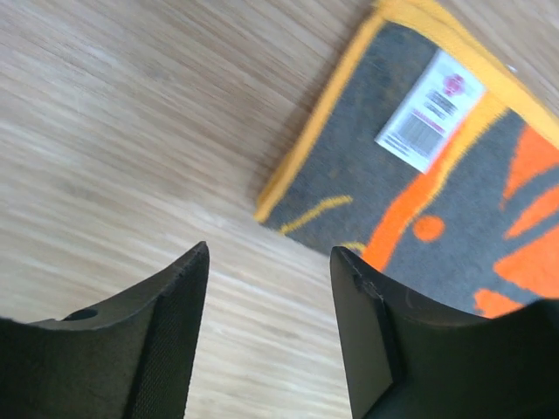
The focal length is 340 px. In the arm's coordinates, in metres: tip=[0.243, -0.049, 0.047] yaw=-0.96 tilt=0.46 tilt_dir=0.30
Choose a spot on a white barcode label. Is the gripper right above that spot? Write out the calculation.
White barcode label: pixel (447, 91)
Spot straight below the gripper: (263, 219)
Gap right in the image ≈ 0.087 m
Gap up in the image ≈ 0.063 m
Image right, in the arm's axes = (cos(yaw), sin(yaw)) = (cos(-0.96), sin(-0.96)) = (0.574, -0.819)
Image up, in the arm's axes = (-sin(yaw), cos(yaw)) = (0.819, 0.574)
Move = gap right × image right + gap up × image up = 0.087 × (0.574, -0.819) + 0.063 × (0.819, 0.574) = (0.102, -0.035) m
Goal = tip + move = (0.243, -0.049) + (0.102, -0.035) = (0.345, -0.084) m
Length of the move = √(0.102² + (-0.035)²) = 0.108 m
Lined up (within 0.02 m)? 0.108 ≥ 0.02, so no
